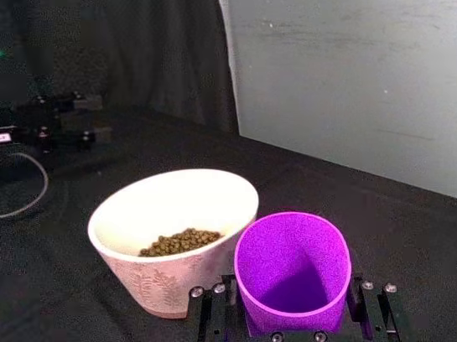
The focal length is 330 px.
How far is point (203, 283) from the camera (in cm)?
23.7
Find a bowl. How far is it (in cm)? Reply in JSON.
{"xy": [171, 221], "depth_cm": 33.0}
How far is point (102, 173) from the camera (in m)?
0.505
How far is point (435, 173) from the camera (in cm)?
69.1
